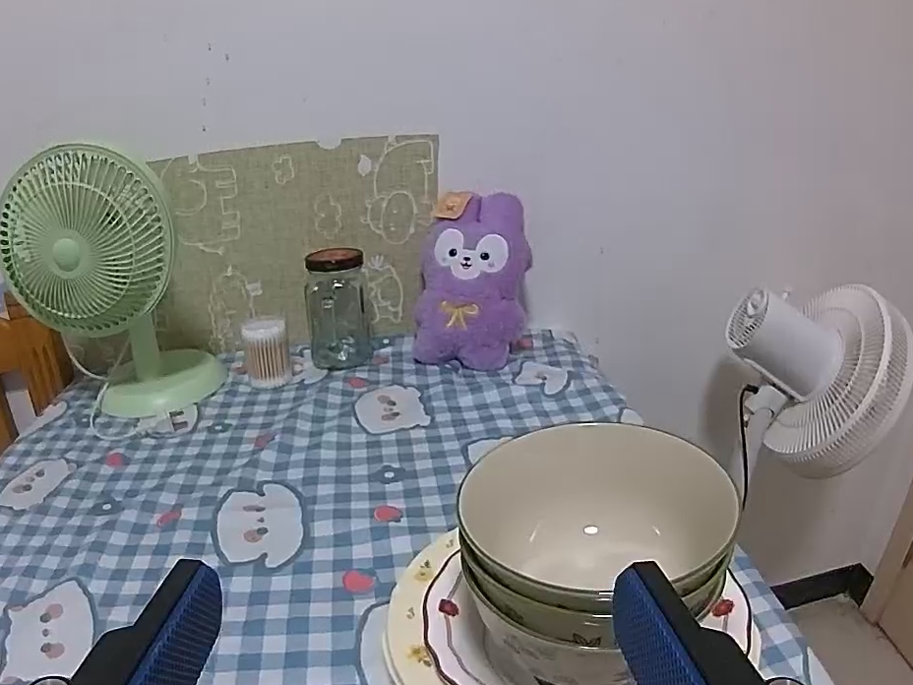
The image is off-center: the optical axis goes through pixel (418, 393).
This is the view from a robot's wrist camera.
Roughly where is the purple plush toy relative to the camera, in cm? Use x forward, y left, z up for the axes and give x, y, z.
=> (70.9, -7.3, 18.5)
